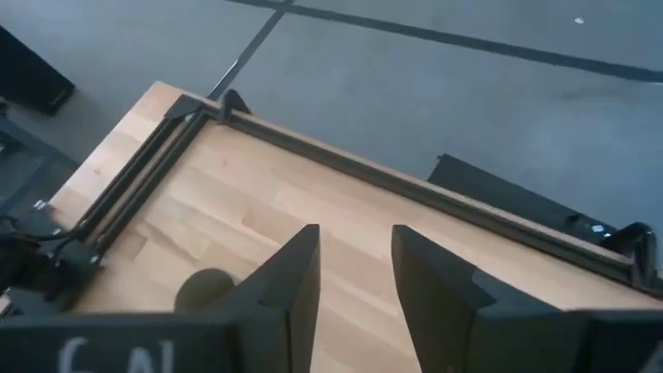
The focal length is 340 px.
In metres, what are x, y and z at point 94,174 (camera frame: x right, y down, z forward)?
(-0.464, -0.024, 0.656)

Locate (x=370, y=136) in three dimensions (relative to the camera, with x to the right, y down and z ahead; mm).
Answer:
(191, -245, 1640)

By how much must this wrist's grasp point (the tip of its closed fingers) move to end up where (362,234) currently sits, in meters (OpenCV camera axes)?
(0.035, 0.052, 0.388)

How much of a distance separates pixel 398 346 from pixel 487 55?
1729 millimetres

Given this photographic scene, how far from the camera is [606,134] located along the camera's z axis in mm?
1419

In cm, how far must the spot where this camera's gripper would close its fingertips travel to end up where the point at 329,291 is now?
38.2

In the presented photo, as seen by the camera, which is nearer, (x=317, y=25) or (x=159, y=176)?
(x=159, y=176)

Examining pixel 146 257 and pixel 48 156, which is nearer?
pixel 146 257

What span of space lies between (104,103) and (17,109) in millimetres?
700

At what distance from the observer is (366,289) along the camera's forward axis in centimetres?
46.2

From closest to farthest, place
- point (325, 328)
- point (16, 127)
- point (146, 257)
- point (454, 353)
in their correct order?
1. point (454, 353)
2. point (325, 328)
3. point (146, 257)
4. point (16, 127)

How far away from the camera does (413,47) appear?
1.843 meters

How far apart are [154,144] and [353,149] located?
3.567ft

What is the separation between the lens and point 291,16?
2167mm

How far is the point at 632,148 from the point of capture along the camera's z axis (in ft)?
4.497

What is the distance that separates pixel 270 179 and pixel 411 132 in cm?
116.9

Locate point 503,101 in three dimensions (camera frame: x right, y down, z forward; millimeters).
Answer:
(819, -406, 1588)

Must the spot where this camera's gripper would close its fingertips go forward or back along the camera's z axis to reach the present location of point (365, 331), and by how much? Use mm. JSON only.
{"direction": "forward", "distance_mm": 329}

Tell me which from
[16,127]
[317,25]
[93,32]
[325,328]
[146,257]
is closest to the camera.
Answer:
[325,328]

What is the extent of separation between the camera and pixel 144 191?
597mm

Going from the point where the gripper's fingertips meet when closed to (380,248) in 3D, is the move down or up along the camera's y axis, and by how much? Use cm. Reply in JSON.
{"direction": "down", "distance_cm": 6.9}

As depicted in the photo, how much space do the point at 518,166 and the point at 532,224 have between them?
111.8 cm

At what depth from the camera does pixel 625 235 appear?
0.428m

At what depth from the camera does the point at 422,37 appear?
1864 mm

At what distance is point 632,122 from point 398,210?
60.04 inches

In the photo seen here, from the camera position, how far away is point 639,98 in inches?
57.46

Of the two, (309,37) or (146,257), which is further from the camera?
(309,37)
